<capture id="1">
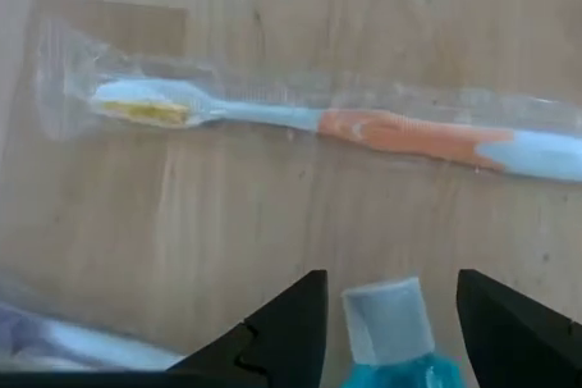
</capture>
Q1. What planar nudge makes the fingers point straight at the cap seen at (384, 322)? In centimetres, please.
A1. 0.2 to the left, 0.8 down

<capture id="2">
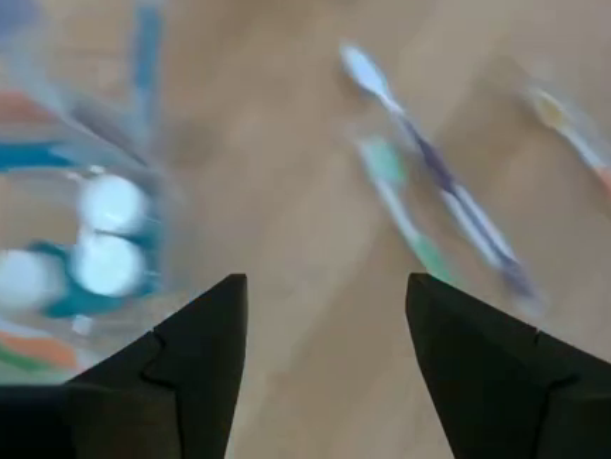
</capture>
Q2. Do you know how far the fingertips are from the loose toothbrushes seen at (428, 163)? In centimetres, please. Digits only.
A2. 18.9

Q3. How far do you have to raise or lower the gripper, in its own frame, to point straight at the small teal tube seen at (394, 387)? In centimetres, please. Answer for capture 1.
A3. 2.0 down

